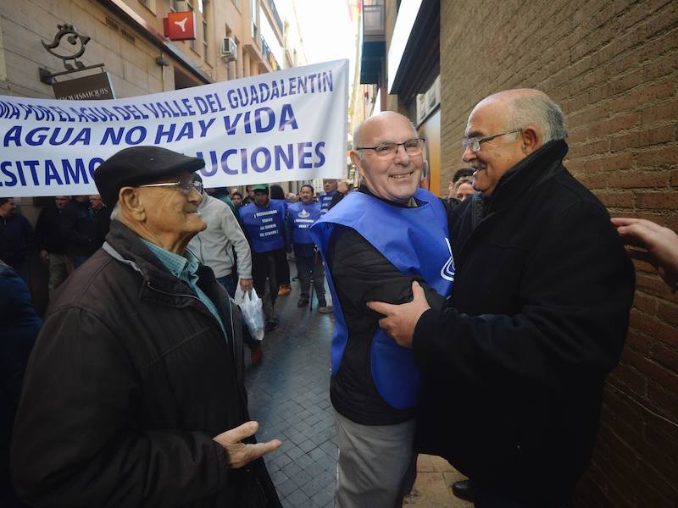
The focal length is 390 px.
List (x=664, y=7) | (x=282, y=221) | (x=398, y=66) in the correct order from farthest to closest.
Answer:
(x=398, y=66) > (x=282, y=221) > (x=664, y=7)

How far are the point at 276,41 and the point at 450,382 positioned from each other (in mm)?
38996

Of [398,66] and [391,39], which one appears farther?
[391,39]

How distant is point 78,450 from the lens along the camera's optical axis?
0.99 metres

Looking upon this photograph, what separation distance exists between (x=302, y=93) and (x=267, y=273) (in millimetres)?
3474

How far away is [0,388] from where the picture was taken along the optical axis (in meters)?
1.40

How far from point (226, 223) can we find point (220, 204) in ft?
0.70

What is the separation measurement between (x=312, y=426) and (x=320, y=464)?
0.49 meters

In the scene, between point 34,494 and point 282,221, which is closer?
point 34,494

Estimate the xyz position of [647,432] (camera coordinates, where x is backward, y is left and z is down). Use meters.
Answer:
(-1.98, -1.51, 0.88)

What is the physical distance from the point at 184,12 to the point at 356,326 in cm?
1286

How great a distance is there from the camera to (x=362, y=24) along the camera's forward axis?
45.5ft

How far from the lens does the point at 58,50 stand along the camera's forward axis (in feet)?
23.4

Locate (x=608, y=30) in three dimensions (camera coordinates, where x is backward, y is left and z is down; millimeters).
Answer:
(-2215, -1485, -1235)

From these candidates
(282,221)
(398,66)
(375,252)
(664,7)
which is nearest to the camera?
(375,252)

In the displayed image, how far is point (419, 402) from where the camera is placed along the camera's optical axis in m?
1.78

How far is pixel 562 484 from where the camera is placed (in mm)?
1464

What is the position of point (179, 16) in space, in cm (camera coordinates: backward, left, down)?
(-1110, 458, -681)

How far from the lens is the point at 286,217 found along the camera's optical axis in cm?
695

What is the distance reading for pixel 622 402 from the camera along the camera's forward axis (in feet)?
7.07

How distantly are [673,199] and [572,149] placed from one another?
95 cm

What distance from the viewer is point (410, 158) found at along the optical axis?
1.78m
